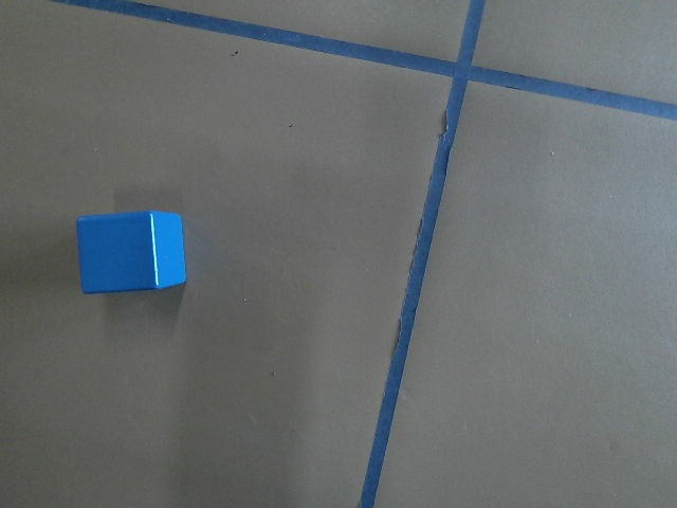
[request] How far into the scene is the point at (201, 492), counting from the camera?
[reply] 35.8 cm
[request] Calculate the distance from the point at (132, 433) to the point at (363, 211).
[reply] 23.5 cm
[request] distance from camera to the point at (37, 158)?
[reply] 35.8 cm
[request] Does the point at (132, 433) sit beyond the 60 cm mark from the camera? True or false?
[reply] false
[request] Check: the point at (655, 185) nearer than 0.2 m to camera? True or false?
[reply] false
